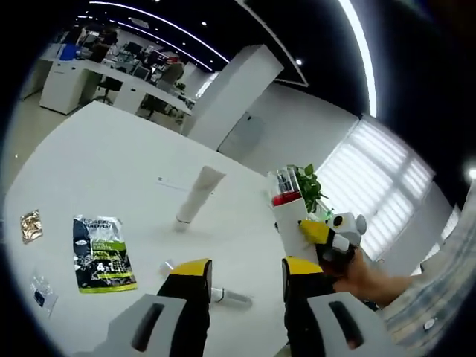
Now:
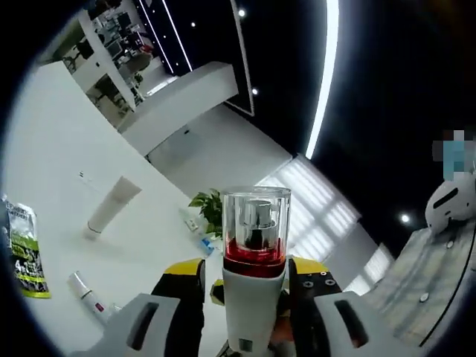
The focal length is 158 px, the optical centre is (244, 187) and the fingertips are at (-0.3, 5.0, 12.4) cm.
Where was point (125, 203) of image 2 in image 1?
[211, 190]
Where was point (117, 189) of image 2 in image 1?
[202, 179]
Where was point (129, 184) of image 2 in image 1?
[212, 172]
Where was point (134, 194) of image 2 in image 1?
[218, 180]
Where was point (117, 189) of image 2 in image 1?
[201, 179]
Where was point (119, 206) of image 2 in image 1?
[206, 193]
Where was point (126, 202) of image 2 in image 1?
[212, 189]
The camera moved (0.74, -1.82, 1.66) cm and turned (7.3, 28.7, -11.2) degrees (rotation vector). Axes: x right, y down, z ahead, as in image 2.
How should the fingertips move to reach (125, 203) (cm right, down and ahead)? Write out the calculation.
Match in image 1: (211, 190)
Lens distortion: too large to triangulate
Estimated depth ~ 24.3 cm
Right of the camera ~ -23.6 cm
Down from the camera ~ 3.0 cm
Offset = (right, down, depth) - fingertips = (-23.6, 3.0, 24.3) - (-0.3, 5.0, 12.4) = (-23.3, -2.0, 11.9) cm
Is that point where the fingertips would close? no
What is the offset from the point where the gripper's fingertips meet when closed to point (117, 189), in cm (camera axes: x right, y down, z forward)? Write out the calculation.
Match in image 1: (202, 179)
Lens distortion: too large to triangulate
Estimated depth ~ 22.2 cm
Right of the camera ~ -23.7 cm
Down from the camera ~ 0.2 cm
Offset = (right, down, depth) - fingertips = (-23.7, 0.2, 22.2) - (-0.3, 5.0, 12.4) = (-23.4, -4.8, 9.8) cm
Is that point where the fingertips would close? no
